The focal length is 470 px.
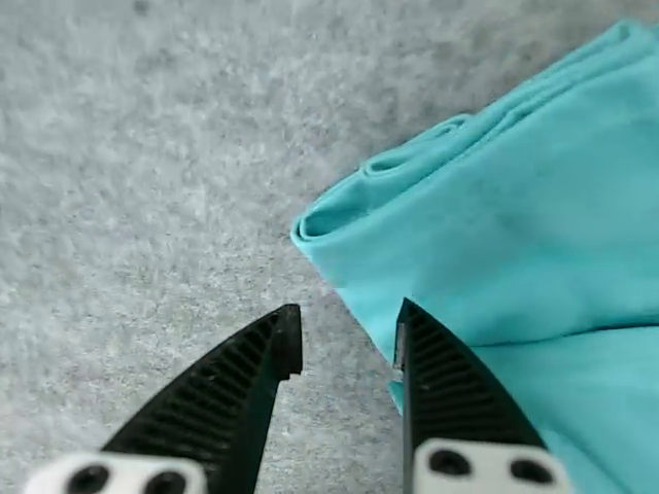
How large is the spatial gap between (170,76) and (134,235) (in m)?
0.053

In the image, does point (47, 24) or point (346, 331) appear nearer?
point (47, 24)

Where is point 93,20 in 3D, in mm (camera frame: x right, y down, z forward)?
(-56, -56, 119)

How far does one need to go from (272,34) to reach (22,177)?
87 mm

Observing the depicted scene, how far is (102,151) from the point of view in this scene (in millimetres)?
137

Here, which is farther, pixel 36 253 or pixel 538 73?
pixel 36 253

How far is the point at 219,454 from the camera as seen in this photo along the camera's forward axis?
0.081m

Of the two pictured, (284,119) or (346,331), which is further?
(346,331)

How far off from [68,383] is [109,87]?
0.395 ft

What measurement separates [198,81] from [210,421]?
0.284 ft

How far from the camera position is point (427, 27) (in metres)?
0.119

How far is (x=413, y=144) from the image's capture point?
5.28 inches

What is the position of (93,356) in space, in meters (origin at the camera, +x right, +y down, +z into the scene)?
(-0.084, 0.043, 0.178)

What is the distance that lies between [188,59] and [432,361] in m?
0.097

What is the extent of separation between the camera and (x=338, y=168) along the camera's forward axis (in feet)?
0.453

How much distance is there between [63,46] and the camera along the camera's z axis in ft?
0.401

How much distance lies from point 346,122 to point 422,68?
0.024 m

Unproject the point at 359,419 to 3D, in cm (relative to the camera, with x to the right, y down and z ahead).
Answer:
(1.8, 7.3, 19.3)

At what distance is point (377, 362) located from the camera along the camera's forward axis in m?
0.178

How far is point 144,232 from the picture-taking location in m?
0.150

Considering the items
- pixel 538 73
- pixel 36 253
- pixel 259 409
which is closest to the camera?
pixel 259 409

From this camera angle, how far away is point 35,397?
0.190 meters

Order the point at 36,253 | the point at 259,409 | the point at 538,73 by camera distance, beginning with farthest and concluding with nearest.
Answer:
the point at 36,253, the point at 538,73, the point at 259,409
